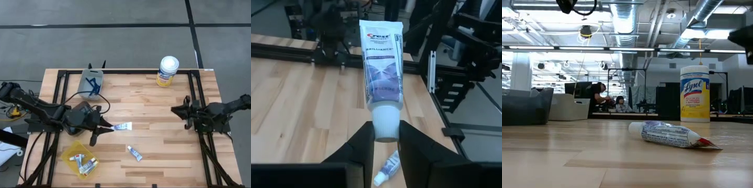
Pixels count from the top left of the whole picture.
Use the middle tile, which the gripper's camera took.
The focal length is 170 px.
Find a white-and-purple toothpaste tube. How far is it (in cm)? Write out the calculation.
Position in the image: (382, 62)
Endpoints: (365, 81), (402, 81)
Size in the image = 402 − 365 = 37 px
True size ≈ 2.5 cm
Distance from the camera = focal length × true size ÷ size in the image = 170 × 2.5 ÷ 37 = 11.5 cm
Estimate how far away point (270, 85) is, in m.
0.503
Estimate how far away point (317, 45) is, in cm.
65.5
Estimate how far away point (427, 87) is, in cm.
61.5
